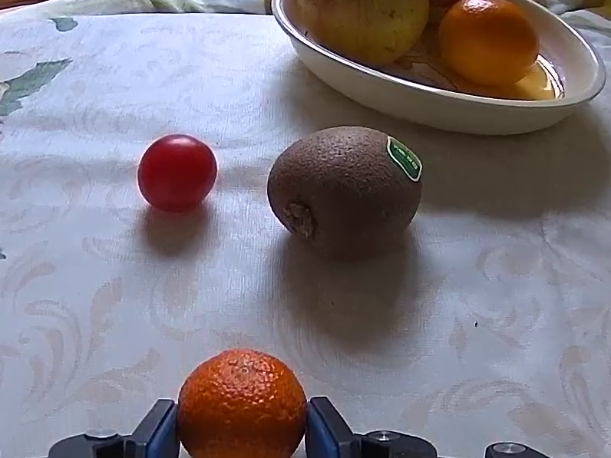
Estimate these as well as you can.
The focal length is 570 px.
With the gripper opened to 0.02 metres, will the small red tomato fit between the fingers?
No
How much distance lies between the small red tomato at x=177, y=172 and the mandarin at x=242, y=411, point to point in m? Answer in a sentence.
distance from the small red tomato to the mandarin is roughly 0.114 metres
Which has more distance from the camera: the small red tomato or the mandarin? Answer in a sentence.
Comparing how far the mandarin and the small red tomato are from the camera, the farther is the small red tomato.
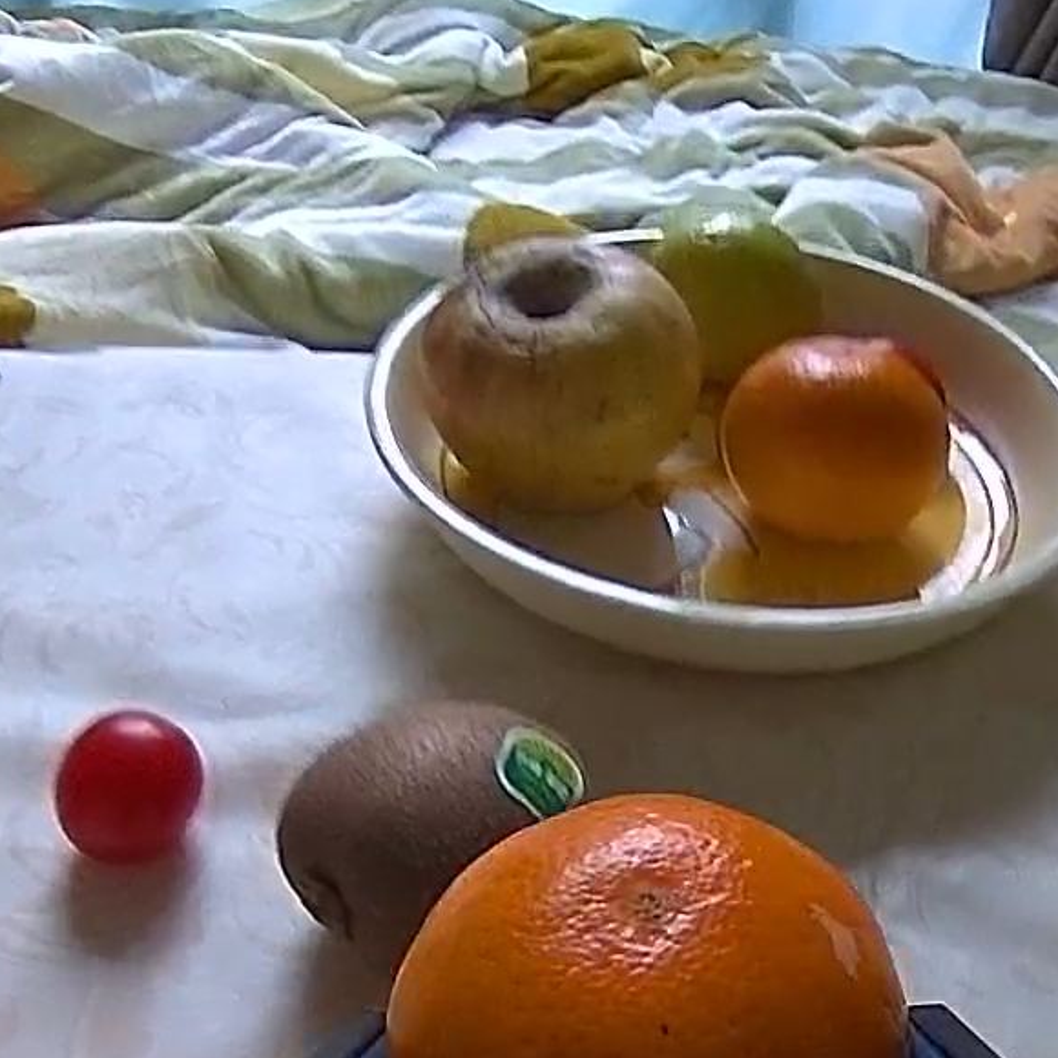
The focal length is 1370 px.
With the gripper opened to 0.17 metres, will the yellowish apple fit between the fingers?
Yes
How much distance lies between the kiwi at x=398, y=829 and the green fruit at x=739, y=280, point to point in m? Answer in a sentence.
distance from the kiwi to the green fruit is roughly 0.213 metres
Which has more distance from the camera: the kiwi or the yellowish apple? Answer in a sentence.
Comparing how far the yellowish apple and the kiwi are from the camera, the farther is the yellowish apple.
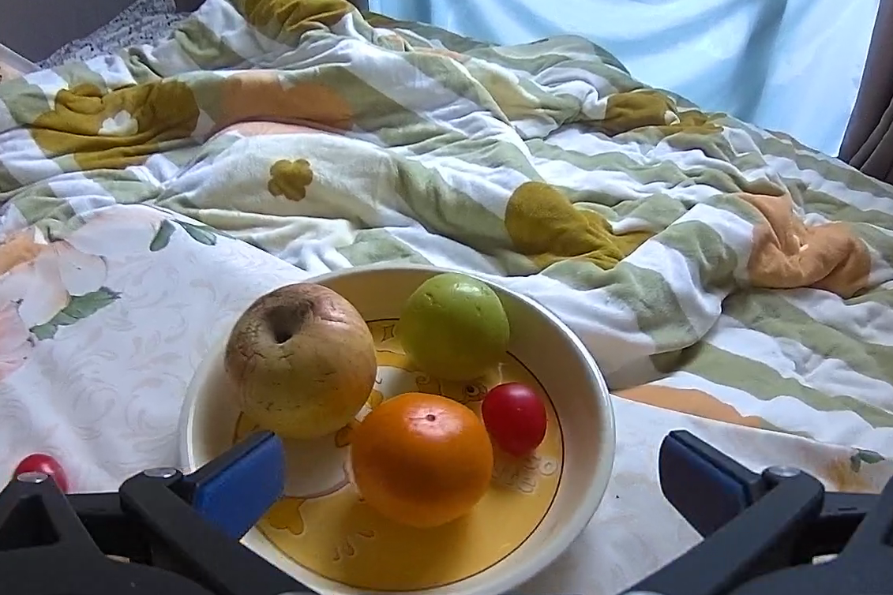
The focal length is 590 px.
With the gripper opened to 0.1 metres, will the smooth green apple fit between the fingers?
Yes
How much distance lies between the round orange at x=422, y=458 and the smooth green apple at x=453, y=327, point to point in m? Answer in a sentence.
distance from the round orange to the smooth green apple is roughly 0.078 metres
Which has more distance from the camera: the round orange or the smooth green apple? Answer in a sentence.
Comparing how far the smooth green apple and the round orange are from the camera, the farther is the smooth green apple.
